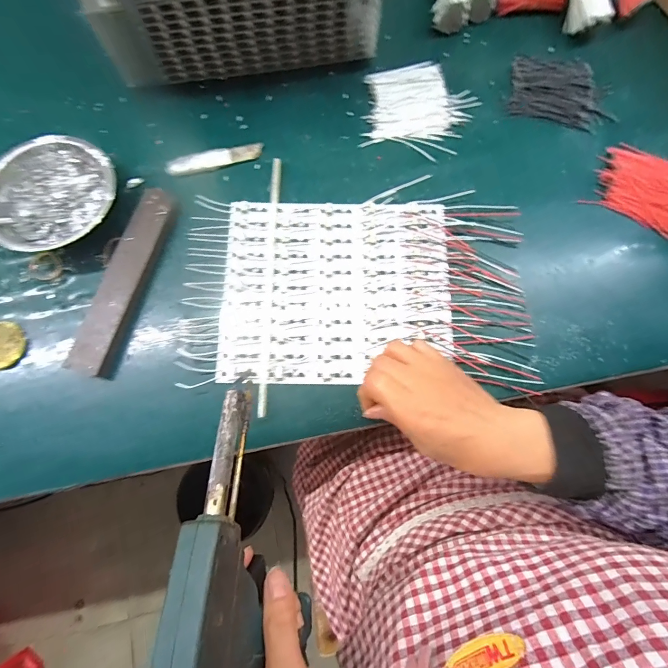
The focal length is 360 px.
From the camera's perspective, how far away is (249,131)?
42.0cm

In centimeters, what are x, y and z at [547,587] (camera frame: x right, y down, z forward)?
(12.3, 14.7, 20.8)

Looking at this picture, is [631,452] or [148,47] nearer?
[631,452]

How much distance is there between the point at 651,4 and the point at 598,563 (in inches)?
25.63

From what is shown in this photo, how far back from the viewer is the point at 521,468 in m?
0.263

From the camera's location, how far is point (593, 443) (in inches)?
10.22

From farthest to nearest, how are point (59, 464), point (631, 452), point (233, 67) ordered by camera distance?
1. point (233, 67)
2. point (59, 464)
3. point (631, 452)

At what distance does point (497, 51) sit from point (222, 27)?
33.9 cm

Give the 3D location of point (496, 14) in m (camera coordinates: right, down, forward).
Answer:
(0.210, -0.413, 0.465)

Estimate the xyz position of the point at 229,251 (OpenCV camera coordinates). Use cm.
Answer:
(-10.9, -8.6, 37.8)

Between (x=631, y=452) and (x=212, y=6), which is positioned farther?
(x=212, y=6)

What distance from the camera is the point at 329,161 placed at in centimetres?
41.1

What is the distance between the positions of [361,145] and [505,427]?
1.118 feet

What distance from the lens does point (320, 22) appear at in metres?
0.407

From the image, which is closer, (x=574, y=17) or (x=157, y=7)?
(x=157, y=7)

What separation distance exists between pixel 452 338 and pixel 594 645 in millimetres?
233

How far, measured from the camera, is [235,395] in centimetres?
25.3

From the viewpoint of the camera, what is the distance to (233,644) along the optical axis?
0.192 metres

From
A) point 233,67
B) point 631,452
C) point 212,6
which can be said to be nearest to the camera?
point 631,452

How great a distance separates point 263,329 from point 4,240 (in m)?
0.259

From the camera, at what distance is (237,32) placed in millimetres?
397

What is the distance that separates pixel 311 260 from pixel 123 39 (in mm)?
300

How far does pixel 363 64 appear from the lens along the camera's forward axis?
1.464ft
